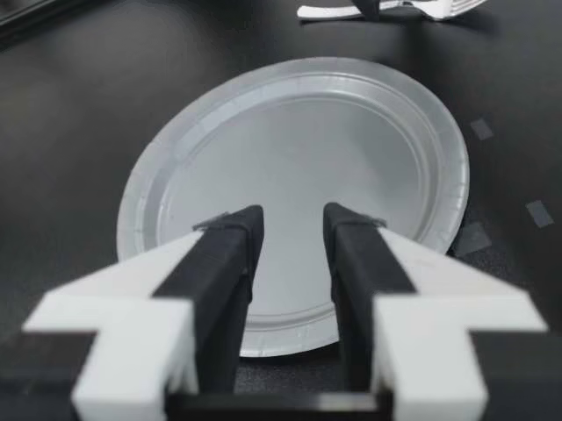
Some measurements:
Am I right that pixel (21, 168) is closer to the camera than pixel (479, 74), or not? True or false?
false
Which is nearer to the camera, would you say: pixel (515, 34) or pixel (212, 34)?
pixel (515, 34)
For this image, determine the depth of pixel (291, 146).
about 43.9 centimeters
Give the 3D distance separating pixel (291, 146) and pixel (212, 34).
about 20.3 centimeters
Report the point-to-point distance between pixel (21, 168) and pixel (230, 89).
about 22.1 centimeters
